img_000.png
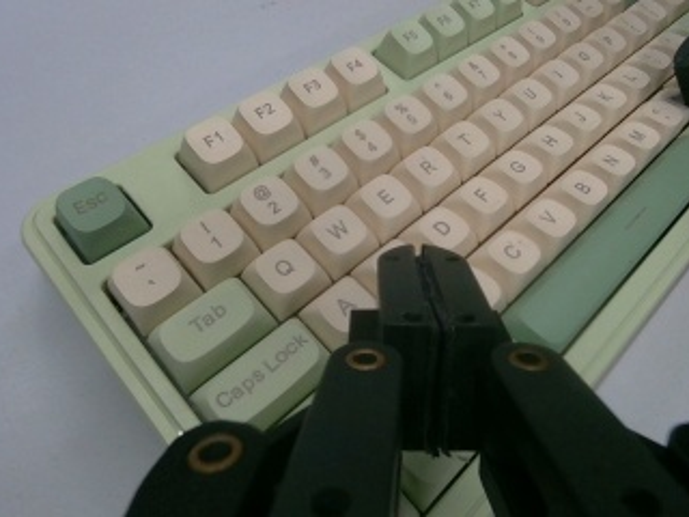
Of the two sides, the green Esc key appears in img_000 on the left.
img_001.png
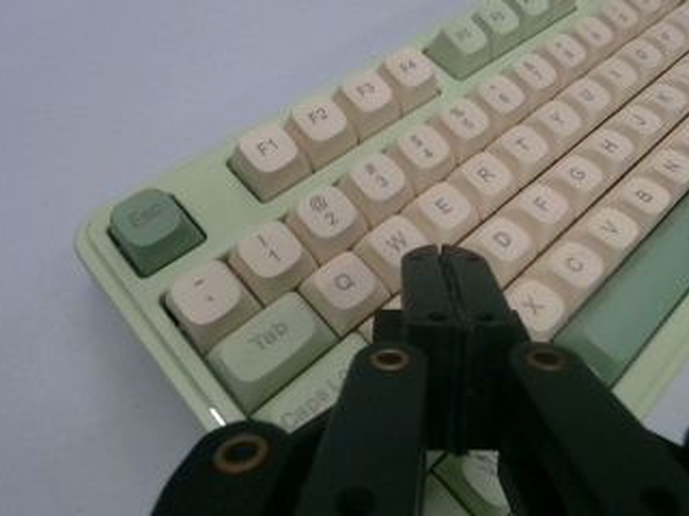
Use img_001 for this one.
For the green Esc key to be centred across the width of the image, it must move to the right.
